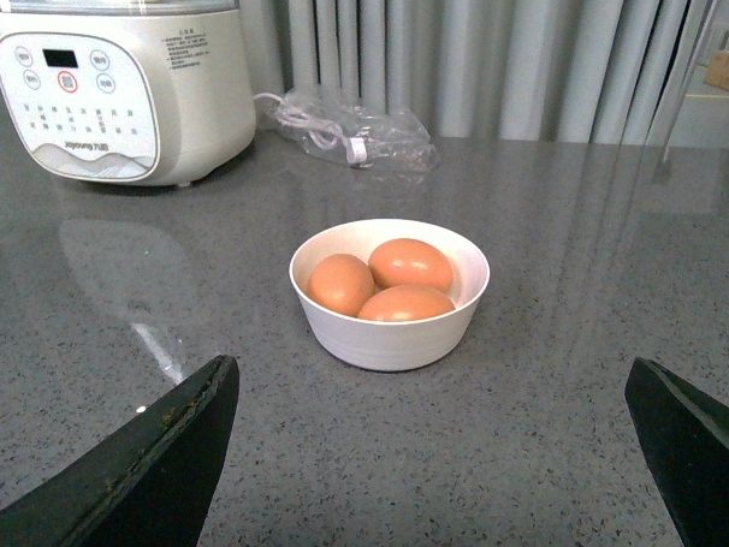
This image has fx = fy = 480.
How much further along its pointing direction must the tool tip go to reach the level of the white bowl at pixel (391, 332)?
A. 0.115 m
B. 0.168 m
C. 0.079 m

A

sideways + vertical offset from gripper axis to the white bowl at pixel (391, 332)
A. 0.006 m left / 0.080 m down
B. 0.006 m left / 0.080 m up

A

